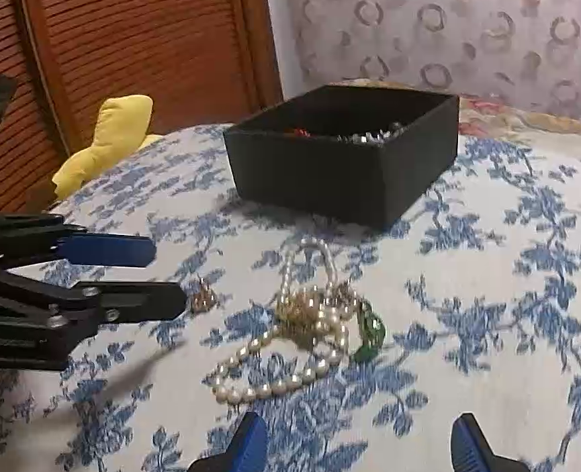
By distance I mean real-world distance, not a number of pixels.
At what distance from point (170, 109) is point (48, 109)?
14.94 inches

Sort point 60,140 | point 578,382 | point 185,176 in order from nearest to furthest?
point 578,382
point 185,176
point 60,140

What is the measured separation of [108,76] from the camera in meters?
0.924

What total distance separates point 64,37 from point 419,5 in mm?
1662

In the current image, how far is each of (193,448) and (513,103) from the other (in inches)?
85.04

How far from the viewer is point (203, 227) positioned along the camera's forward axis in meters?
0.300

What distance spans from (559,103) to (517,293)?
202.6 centimetres

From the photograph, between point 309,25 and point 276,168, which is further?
point 309,25

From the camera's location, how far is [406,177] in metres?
0.252

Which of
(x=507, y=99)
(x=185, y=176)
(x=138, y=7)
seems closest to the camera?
(x=185, y=176)

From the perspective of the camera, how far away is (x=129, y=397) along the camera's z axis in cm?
17.8

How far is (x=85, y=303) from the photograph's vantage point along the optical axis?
15.1 cm

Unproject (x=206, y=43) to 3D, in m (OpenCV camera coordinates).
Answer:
(-0.279, -0.614, 1.190)

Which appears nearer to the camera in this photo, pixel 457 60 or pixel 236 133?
pixel 236 133

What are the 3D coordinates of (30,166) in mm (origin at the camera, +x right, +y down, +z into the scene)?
(-611, -192, 826)

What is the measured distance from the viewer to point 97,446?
15.7 cm

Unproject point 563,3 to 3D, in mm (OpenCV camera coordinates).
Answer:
(1161, -1180, 1393)

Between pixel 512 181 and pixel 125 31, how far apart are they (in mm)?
1025

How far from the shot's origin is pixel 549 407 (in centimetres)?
12.8

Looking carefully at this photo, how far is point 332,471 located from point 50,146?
39.26 inches

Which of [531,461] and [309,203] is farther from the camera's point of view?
[309,203]

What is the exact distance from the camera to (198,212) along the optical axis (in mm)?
323

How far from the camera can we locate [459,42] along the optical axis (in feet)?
5.892
